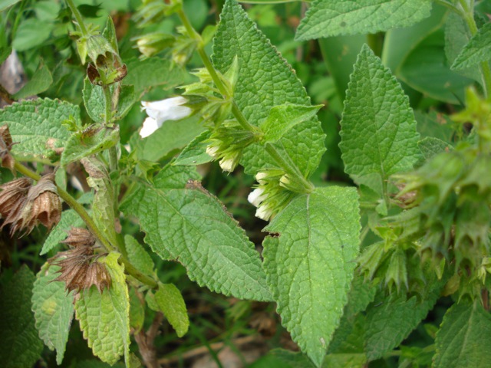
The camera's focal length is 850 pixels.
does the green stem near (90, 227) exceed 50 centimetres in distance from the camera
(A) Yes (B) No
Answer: B
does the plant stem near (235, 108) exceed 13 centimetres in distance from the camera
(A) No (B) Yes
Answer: B
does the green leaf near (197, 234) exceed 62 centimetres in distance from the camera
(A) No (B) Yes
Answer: A
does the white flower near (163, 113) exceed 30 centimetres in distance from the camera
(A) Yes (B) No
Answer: B
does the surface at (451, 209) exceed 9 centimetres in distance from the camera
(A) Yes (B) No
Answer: A
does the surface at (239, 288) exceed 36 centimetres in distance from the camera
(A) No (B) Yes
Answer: A
